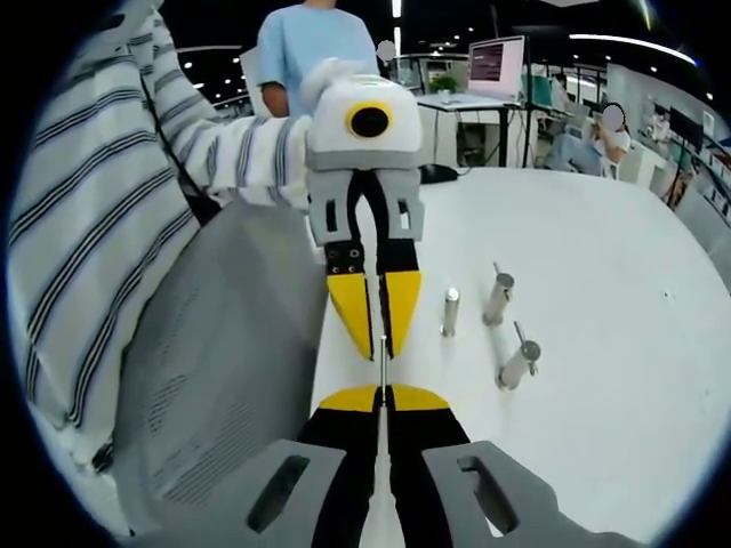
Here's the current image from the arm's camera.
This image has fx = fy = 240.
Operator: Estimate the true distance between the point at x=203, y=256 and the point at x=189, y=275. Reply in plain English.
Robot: The distance separating the point at x=203, y=256 and the point at x=189, y=275 is roughly 3.0 centimeters.
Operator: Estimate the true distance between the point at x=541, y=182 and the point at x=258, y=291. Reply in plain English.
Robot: The distance separating the point at x=541, y=182 and the point at x=258, y=291 is roughly 63.9 centimeters.
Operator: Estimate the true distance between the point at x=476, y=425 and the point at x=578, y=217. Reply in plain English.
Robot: The distance separating the point at x=476, y=425 and the point at x=578, y=217 is roughly 44.9 centimeters.
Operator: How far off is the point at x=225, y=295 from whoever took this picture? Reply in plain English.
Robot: From the viewpoint of this photo, the point at x=225, y=295 is 22.1 centimeters away.
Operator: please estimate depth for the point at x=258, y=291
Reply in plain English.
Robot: Looking through the camera, the point at x=258, y=291 is about 25.8 centimeters away.
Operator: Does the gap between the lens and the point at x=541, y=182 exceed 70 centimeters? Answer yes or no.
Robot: no
